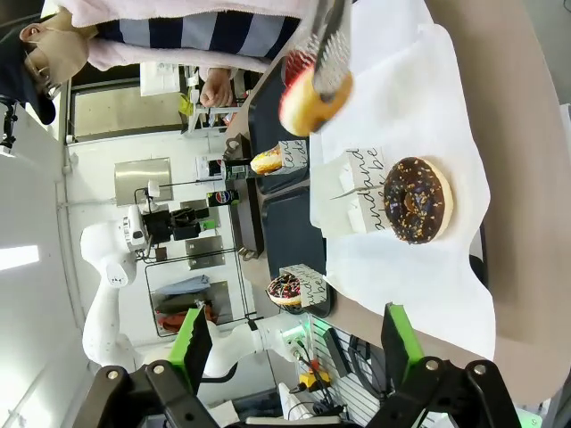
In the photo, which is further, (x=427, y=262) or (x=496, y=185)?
(x=427, y=262)

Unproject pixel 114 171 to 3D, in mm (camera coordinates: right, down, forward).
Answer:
(-1664, -526, 2949)

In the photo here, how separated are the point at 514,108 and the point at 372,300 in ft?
1.064

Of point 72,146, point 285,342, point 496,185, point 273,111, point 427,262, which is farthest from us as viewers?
point 72,146

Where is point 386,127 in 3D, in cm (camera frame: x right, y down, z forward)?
(13.0, -11.9, 37.2)

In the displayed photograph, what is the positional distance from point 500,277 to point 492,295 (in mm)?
22

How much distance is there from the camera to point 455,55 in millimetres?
255

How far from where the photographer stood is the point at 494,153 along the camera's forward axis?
26.3 cm

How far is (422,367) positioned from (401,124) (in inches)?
12.52

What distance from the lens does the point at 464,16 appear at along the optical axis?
0.810ft

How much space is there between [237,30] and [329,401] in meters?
1.006

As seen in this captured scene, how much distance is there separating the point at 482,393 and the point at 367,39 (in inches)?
16.39

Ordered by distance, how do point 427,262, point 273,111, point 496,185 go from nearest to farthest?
point 496,185 → point 427,262 → point 273,111

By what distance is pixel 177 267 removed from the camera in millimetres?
3279

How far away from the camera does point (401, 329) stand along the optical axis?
0.117 metres

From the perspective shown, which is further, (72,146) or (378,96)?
(72,146)

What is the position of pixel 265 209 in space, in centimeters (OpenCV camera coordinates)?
(-3.9, -3.6, 81.9)

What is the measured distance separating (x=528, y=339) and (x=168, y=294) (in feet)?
11.152

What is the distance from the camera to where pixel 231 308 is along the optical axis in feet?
11.246

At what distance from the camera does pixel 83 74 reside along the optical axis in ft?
9.496

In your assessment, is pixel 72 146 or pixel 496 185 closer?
pixel 496 185

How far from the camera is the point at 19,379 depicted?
1.517 m

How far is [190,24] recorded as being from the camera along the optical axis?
59.5 cm
